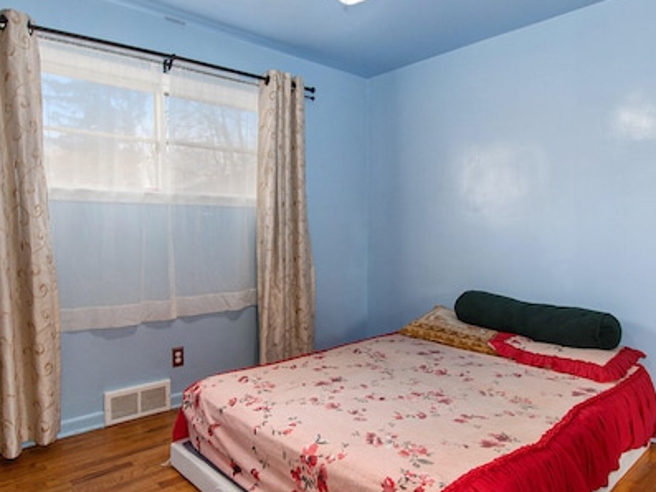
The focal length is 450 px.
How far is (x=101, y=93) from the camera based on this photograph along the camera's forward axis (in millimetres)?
2511

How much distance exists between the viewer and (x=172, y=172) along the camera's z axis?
2778mm

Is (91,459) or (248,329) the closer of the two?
(91,459)

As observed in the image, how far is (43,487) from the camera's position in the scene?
197cm

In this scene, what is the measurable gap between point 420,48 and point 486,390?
96.1 inches

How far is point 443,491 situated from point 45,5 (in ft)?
9.57

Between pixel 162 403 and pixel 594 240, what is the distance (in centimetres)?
284

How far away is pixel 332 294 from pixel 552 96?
7.02 ft

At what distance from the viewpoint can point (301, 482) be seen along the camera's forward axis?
1.53 meters

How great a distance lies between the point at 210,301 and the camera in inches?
117

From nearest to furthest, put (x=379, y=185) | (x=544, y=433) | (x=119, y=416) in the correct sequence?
(x=544, y=433) → (x=119, y=416) → (x=379, y=185)

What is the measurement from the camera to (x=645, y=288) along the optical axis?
8.30 feet

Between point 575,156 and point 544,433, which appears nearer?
point 544,433

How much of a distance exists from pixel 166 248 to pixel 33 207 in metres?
0.75

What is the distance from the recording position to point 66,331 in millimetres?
2461

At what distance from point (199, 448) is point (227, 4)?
7.93 feet

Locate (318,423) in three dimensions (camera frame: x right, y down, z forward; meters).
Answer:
(-0.04, 0.68, 1.69)

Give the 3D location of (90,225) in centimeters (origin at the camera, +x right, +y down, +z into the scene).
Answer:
(-134, -11, 251)

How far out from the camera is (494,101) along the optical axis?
315 cm

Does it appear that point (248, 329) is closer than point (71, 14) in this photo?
No

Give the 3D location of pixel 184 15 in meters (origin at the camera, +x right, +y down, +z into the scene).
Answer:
(-0.90, -1.43, 2.80)

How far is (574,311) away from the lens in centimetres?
255

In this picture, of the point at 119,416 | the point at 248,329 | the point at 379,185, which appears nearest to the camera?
the point at 119,416
